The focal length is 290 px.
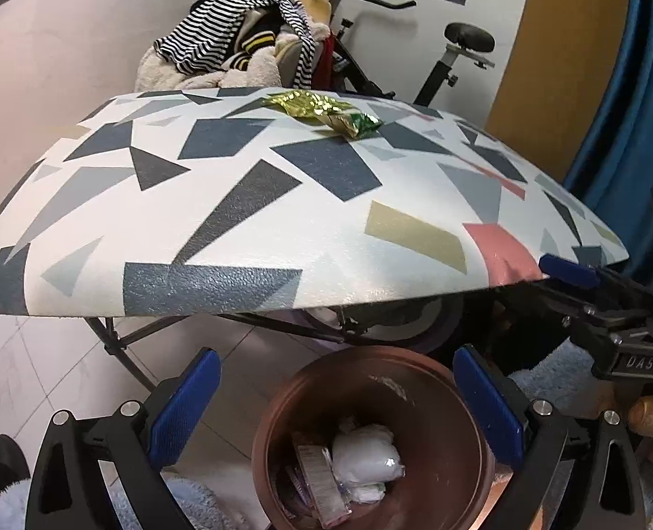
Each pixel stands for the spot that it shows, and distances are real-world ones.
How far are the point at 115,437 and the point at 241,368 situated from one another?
1.995ft

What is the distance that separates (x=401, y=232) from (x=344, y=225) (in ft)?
0.15

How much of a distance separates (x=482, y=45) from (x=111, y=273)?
4.023 feet

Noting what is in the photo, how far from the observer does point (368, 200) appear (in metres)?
0.25

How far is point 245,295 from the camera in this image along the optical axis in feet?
0.54

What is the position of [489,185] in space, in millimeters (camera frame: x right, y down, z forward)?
(216, -106, 331)

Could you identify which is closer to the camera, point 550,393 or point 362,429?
point 550,393

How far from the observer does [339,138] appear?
34.8 centimetres

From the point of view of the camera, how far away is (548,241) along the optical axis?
0.854 feet

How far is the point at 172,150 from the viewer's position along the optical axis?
27.3 centimetres

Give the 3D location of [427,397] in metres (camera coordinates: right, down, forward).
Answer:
(0.130, 0.173, 0.330)

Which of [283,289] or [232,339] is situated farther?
[232,339]

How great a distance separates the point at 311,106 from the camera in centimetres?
38.9

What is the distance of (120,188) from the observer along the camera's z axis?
0.696 ft

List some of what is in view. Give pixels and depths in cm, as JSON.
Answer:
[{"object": "gold-green wrapper", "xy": [325, 111], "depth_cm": 38.0}, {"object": "table", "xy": [290, 244], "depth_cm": 19.2}, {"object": "copper bin", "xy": [459, 445], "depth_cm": 28.5}]

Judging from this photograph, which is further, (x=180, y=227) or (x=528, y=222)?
(x=528, y=222)

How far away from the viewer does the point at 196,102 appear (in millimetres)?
423

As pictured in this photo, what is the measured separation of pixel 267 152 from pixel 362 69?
4.345 ft
